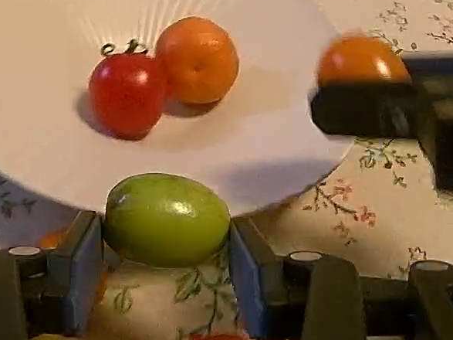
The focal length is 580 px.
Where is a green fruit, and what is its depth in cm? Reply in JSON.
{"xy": [162, 221], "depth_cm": 14.2}
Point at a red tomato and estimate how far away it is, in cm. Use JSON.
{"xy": [127, 88], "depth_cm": 25.5}
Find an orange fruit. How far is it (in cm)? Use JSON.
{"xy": [196, 50], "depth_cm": 26.8}
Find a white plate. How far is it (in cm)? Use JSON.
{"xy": [16, 36], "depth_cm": 28.5}
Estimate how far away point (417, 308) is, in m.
0.082
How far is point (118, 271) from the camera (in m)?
0.224
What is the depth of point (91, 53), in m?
0.305
